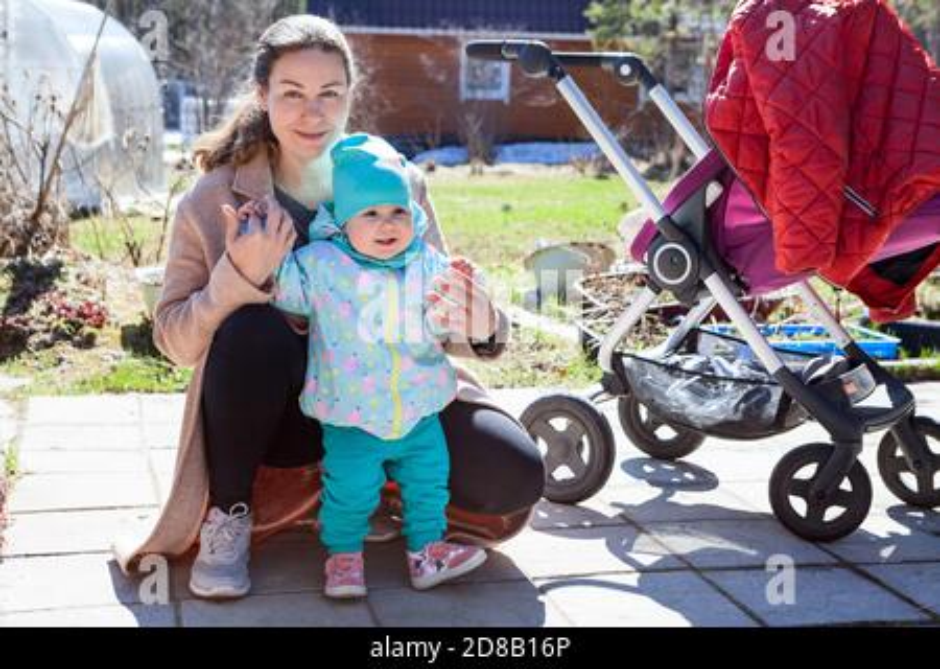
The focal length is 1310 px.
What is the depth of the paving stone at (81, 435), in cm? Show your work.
Endpoints: (23, 435), (141, 435)
Real size: about 37.5 cm
Size in the image = 141 - 23 = 118 px
Distance from the camera = focal length * real size / size in the image = 1310 * 37.5 / 118 = 416.3 cm
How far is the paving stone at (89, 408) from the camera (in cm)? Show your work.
Endpoints: (26, 411), (139, 408)
Real size: about 38.7 cm
Size in the image = sqrt((139 - 26)^2 + (411 - 408)^2) = 113 px
Distance from the camera = focal length * real size / size in the image = 1310 * 38.7 / 113 = 448.6 cm
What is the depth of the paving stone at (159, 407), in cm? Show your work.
Endpoints: (141, 407), (184, 407)
Real size: about 15.0 cm
Size in the image = 184 - 141 = 43 px
Distance from the camera = focal length * real size / size in the image = 1310 * 15.0 / 43 = 457.0 cm
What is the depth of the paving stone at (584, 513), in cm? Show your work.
Endpoints: (528, 521), (627, 521)
Real size: about 26.7 cm
Size in the image = 627 - 528 = 99 px
Distance from the camera = focal length * real size / size in the image = 1310 * 26.7 / 99 = 353.3 cm
